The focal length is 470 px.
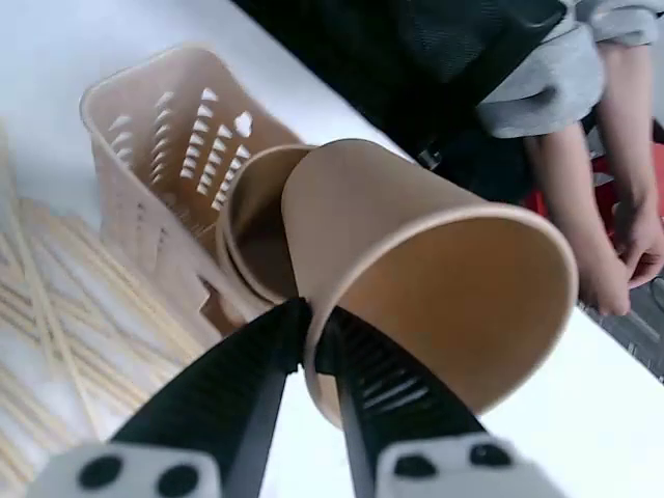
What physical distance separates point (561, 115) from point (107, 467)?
0.513m

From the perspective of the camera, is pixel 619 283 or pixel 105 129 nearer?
pixel 105 129

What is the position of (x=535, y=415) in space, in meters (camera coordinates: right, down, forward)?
(0.192, 0.159, 0.434)

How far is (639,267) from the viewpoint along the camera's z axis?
0.606 meters

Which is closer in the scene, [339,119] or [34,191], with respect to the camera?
[34,191]

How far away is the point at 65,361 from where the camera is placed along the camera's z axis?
30.3 cm

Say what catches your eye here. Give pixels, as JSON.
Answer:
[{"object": "tan paper cup", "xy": [435, 269]}]

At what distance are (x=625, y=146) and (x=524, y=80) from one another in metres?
0.185

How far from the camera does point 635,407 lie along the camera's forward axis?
19.05 inches

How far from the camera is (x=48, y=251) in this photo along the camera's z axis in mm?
323

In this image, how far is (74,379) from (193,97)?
193 mm

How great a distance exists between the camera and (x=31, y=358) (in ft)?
0.975

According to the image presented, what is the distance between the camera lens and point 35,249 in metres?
0.320

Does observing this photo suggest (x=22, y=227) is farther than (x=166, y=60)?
Yes

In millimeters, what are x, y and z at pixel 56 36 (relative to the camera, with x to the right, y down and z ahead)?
(-225, -171, 394)

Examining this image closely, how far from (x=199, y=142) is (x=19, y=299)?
15.4 cm

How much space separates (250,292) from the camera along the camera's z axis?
8.29 inches

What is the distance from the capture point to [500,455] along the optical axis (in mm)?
77
